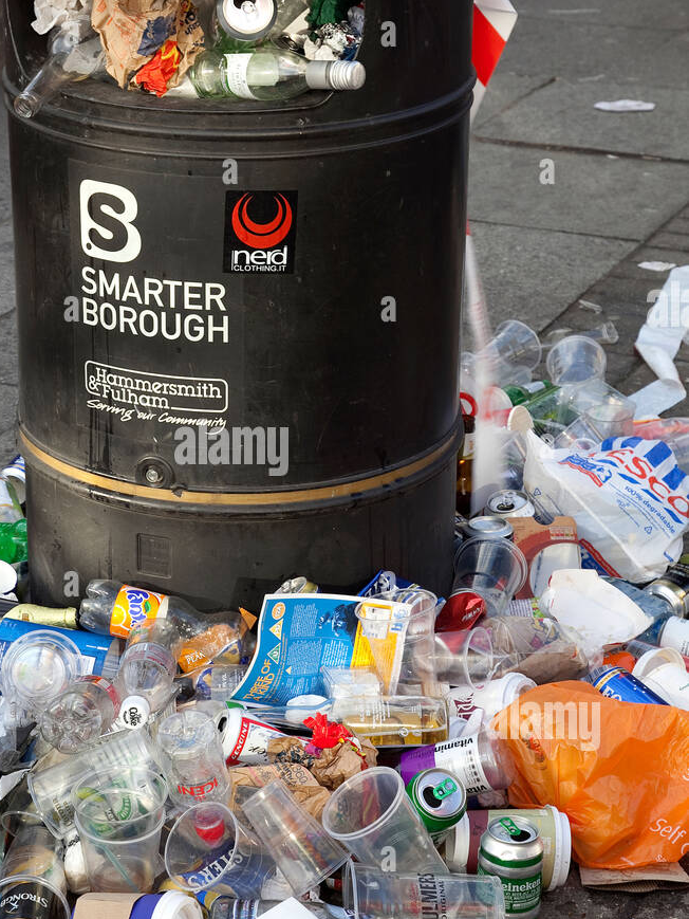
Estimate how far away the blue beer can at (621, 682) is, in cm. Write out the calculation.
Edge pixels: (593, 670), (660, 704)
True size ≈ 17.0 cm
Size in the image = sqrt((660 - 593)^2 + (704 - 670)^2) = 75 px
Focal length ≈ 1600 px
Depth = focal length * true size / size in the image = 1600 * 17.0 / 75 = 362.7 cm
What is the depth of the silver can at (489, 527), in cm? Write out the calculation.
Edge pixels: (466, 528), (513, 528)
True size ≈ 12.4 cm
Size in the image = 513 - 466 = 47 px
Depth = focal length * true size / size in the image = 1600 * 12.4 / 47 = 422.1 cm
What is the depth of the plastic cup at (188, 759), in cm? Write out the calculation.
Edge pixels: (179, 709), (202, 802)
True size ≈ 20.0 cm
Size in the image = sqrt((202 - 179)^2 + (802 - 709)^2) = 96 px
Depth = focal length * true size / size in the image = 1600 * 20.0 / 96 = 333.3 cm
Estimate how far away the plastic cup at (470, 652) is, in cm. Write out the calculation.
Edge pixels: (434, 656), (497, 656)
True size ≈ 14.9 cm
Size in the image = 497 - 434 = 63 px
Depth = focal length * true size / size in the image = 1600 * 14.9 / 63 = 378.4 cm
